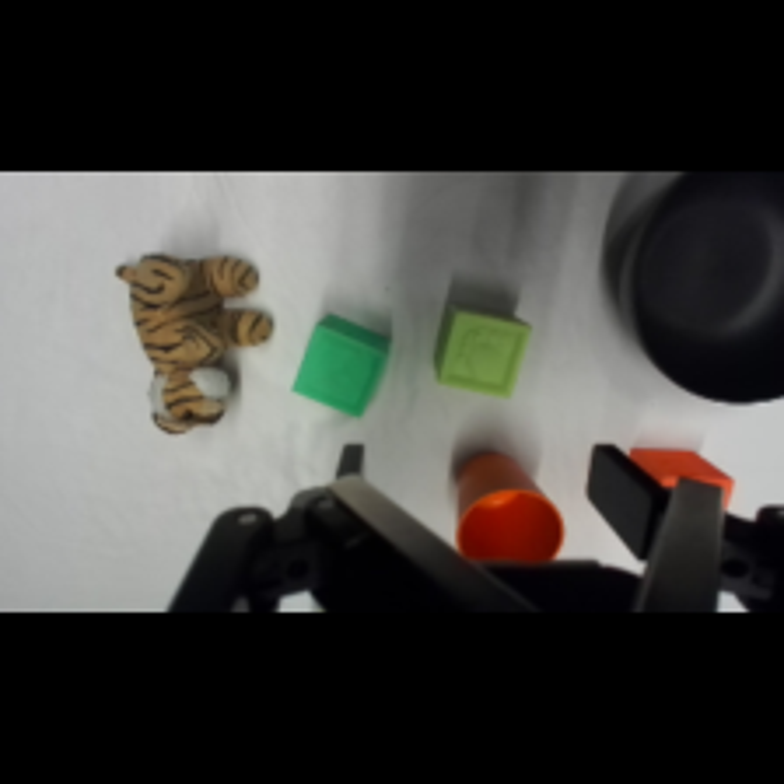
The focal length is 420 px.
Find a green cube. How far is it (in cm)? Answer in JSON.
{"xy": [341, 365], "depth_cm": 30.4}
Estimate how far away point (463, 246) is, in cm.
32.6
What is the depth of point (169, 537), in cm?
41.0
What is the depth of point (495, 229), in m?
0.321
